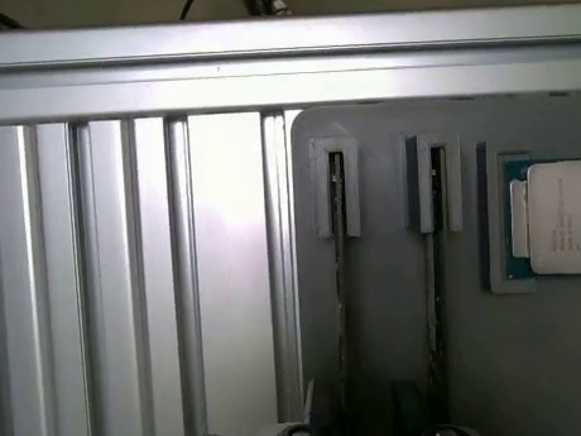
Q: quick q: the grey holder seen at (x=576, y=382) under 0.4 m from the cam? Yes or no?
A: yes
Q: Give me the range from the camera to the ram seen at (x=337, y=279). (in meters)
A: around 0.190 m
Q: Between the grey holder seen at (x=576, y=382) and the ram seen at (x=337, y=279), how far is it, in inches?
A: around 4.2 in
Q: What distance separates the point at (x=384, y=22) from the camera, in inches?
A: around 7.9 in
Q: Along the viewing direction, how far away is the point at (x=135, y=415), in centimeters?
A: around 21.6 cm
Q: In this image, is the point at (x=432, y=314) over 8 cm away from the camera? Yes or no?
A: yes
